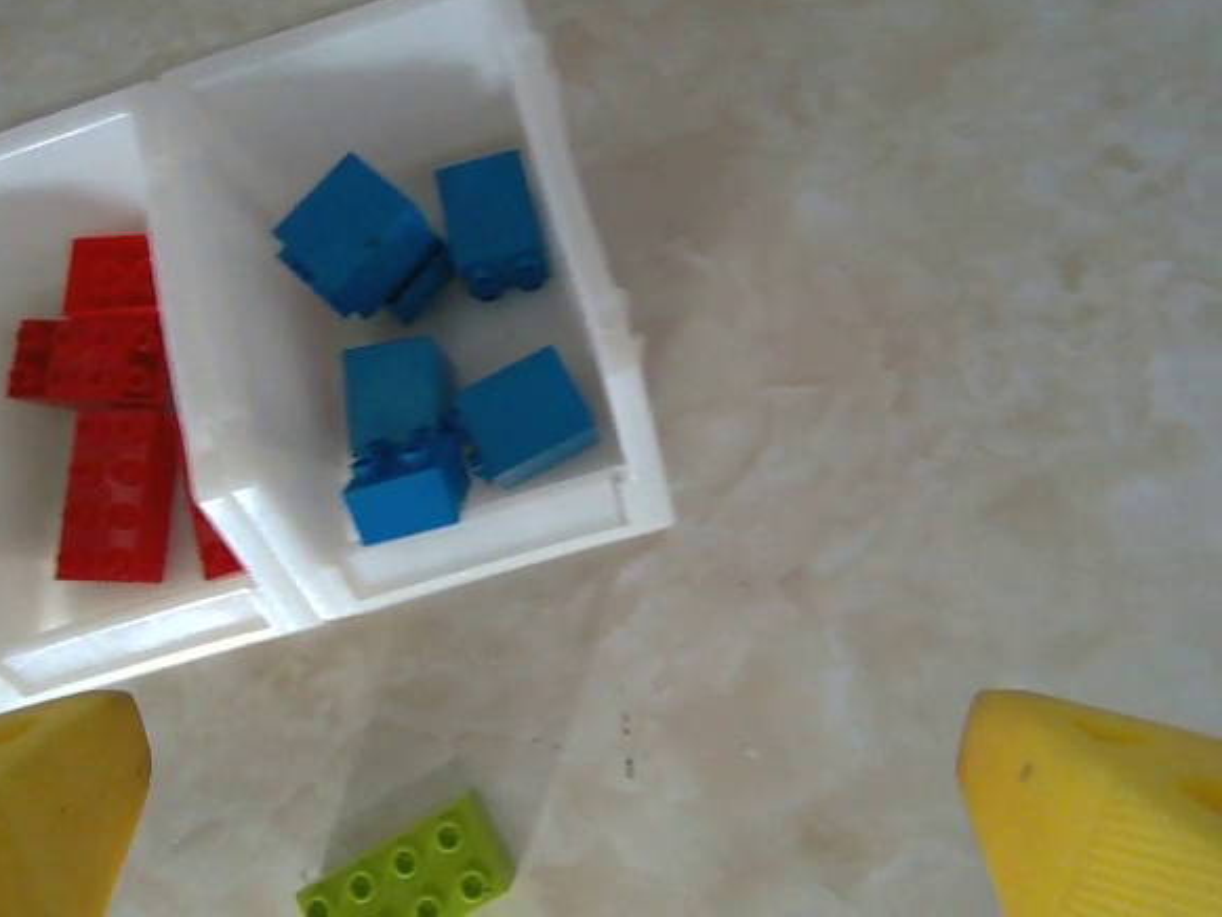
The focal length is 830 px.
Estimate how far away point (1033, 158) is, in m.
0.303
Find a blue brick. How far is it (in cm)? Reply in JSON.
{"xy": [495, 238], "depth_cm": 28.7}
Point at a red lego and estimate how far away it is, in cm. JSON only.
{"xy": [125, 449], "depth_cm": 30.3}
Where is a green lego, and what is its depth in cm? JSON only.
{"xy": [449, 865], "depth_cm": 26.0}
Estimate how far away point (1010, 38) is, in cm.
31.4
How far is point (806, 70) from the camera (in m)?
0.323
